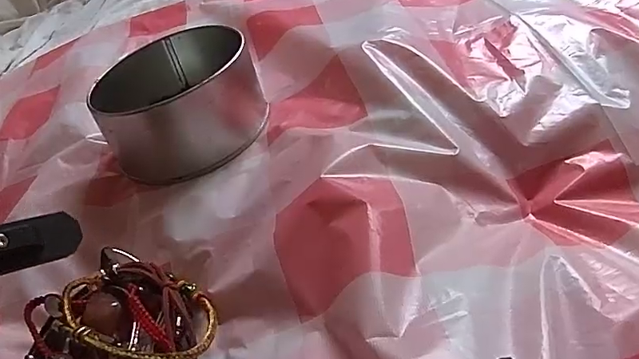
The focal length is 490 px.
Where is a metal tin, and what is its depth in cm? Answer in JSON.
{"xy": [177, 116], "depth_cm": 24.1}
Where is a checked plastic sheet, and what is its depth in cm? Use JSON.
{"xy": [439, 255], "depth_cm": 17.4}
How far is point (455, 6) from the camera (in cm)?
29.9
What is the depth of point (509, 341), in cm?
13.6
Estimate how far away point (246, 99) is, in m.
0.263
